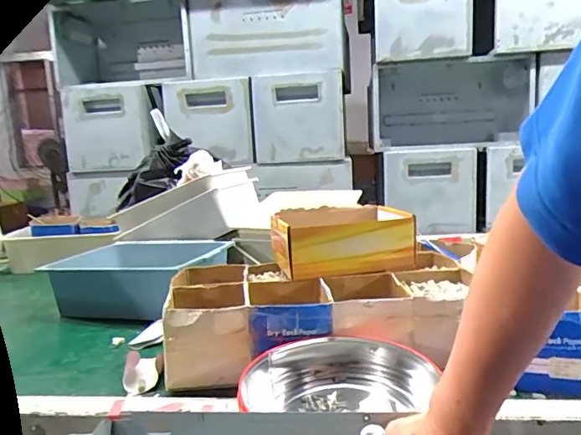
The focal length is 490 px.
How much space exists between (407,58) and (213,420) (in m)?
1.45

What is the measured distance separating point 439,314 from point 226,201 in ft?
2.27

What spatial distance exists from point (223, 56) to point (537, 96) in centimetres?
106.3

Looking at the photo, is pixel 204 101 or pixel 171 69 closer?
pixel 204 101

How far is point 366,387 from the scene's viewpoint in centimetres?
66.5

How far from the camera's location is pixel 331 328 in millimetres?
707

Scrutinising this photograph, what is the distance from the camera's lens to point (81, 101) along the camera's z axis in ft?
5.85

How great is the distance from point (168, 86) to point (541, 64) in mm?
1259

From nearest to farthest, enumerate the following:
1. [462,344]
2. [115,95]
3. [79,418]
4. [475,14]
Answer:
[462,344], [79,418], [475,14], [115,95]

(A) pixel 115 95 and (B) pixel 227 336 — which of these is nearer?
(B) pixel 227 336

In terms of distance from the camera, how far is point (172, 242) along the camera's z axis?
49.78 inches

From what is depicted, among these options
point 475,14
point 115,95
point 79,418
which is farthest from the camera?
point 115,95

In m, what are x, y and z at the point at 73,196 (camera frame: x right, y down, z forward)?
(-0.846, -0.083, 1.894)

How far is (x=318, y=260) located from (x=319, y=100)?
997 millimetres

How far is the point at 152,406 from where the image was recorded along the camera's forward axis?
66.8 centimetres

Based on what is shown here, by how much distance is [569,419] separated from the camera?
0.59 meters

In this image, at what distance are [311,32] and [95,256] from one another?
3.423ft

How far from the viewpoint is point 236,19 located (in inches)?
65.66

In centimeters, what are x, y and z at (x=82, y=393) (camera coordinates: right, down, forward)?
(-30.9, 26.2, 72.2)

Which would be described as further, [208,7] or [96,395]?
[208,7]

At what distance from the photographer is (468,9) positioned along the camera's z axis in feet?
5.15

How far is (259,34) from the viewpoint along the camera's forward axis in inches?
66.73

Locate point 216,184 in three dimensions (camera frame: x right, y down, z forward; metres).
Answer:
(-0.189, -0.084, 1.240)
